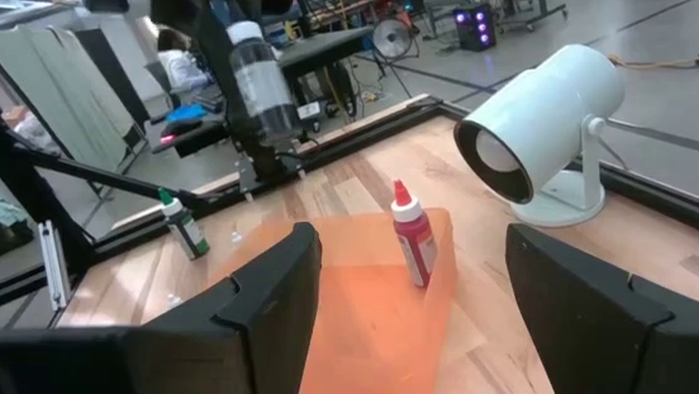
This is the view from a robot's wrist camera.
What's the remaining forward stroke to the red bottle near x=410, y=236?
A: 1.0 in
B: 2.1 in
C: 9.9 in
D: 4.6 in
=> C
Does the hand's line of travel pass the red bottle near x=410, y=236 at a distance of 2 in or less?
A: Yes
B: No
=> B
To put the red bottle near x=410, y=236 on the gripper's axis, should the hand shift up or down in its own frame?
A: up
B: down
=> B
